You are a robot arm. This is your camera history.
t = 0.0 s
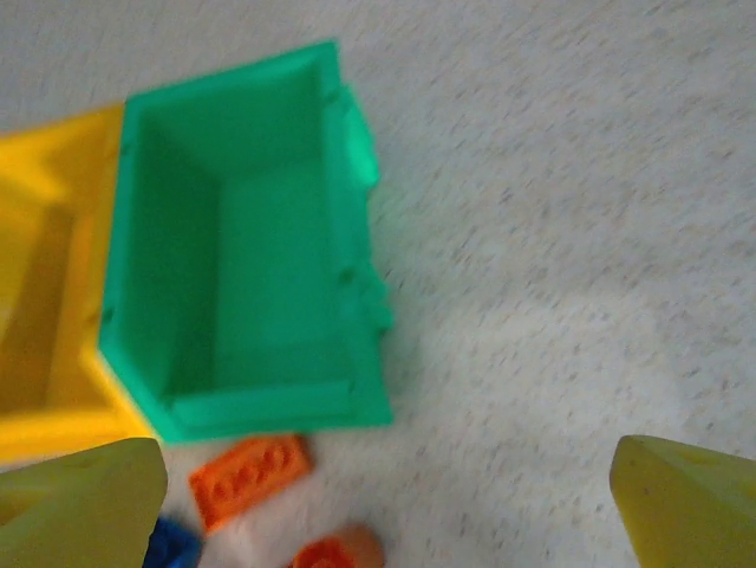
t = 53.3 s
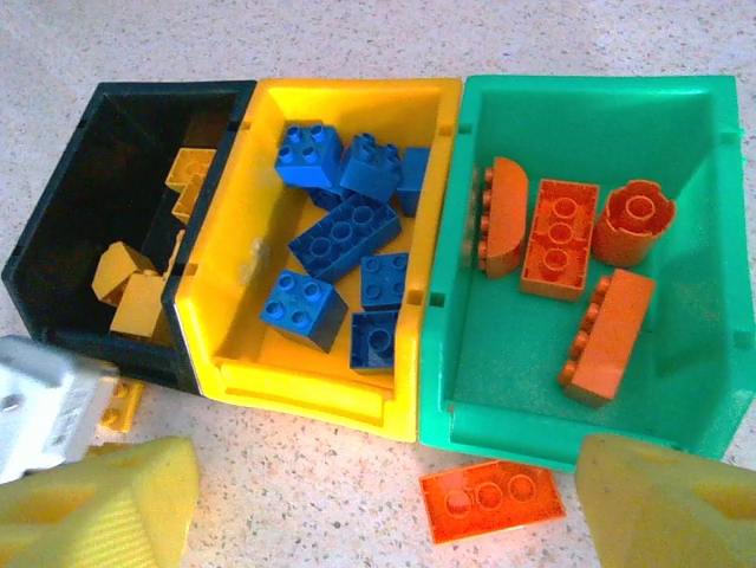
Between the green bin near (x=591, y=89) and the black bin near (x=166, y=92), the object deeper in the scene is the black bin.
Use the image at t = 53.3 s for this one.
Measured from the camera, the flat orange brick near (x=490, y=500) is 8.9 in away.
